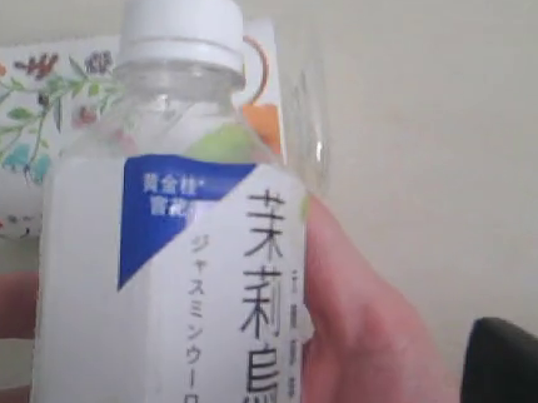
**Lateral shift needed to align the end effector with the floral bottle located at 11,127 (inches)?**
left by 2.6

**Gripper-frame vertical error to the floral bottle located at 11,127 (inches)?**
up by 0.9

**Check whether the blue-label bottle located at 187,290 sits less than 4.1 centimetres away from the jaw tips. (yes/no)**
yes

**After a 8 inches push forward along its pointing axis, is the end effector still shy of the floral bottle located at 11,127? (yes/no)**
no

